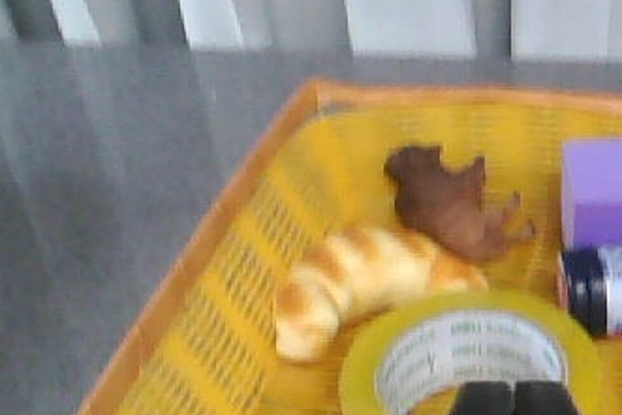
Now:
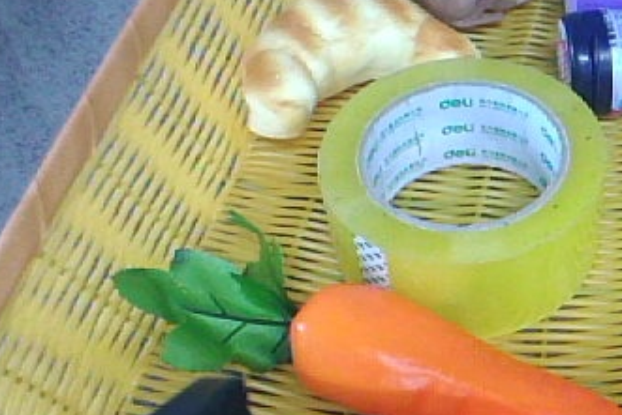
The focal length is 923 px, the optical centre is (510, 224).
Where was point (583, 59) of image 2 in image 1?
[580, 289]
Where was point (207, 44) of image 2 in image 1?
[244, 277]
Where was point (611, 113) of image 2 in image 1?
[606, 336]
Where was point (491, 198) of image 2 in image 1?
hidden
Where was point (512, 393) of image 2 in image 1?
out of view
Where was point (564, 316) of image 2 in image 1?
out of view
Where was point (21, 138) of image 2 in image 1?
[67, 362]
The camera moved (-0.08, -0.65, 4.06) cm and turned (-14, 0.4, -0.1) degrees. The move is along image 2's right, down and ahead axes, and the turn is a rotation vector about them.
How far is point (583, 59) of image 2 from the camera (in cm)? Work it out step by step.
In image 1: (580, 289)
Lens distortion: small
Without the rotation = (580, 289) rotated by (14, -0.4, 0.1) degrees = (574, 62)
Disparity in x = 574 - 583 = -9 px, too small to triangulate
Depth by eye ≈ 39.9 cm
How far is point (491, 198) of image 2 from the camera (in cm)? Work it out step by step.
In image 1: hidden, so can't triangulate
Depth by eye ≈ 40.1 cm
